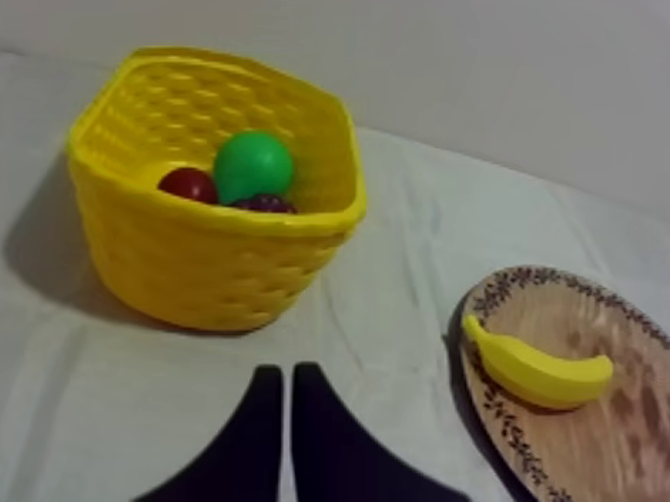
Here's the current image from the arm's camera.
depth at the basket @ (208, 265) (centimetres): 30.3
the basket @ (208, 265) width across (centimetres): 17.9
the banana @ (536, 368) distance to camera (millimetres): 348
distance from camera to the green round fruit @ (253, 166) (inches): 16.8
